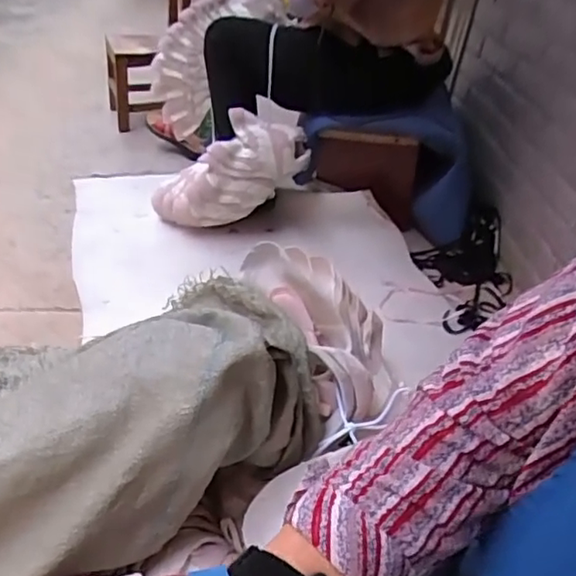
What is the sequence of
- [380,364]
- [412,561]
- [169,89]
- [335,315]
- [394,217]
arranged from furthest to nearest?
[169,89]
[394,217]
[380,364]
[335,315]
[412,561]

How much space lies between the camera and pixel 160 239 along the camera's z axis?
1656mm

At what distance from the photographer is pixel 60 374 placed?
2.036 feet

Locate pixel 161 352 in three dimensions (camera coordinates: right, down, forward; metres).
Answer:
(-0.132, 0.068, 0.618)

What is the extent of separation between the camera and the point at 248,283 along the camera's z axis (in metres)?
0.91

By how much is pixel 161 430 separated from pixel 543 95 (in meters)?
1.26

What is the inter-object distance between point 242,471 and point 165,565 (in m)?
0.16

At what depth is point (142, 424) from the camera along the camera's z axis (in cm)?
57.7

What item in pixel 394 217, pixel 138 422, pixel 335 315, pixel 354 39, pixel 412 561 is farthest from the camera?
pixel 394 217

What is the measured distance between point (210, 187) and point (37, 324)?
1.705 feet

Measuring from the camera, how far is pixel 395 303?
1.39 metres

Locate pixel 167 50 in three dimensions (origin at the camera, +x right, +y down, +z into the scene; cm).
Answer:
(-34.4, -66.2, 175.0)

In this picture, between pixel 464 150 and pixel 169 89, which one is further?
pixel 169 89

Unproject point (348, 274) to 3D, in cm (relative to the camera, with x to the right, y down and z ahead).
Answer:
(13.9, -2.8, 147.5)

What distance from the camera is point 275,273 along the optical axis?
898 millimetres

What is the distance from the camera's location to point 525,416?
0.30 meters

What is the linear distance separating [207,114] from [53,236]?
1.833ft

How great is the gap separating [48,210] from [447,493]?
172.0cm

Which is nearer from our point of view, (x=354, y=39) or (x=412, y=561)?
(x=412, y=561)

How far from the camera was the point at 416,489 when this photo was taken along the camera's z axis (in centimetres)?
30.3

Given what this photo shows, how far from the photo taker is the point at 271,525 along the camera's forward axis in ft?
2.29

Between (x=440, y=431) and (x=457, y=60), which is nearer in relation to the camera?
(x=440, y=431)

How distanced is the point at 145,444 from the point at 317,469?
25.8 cm
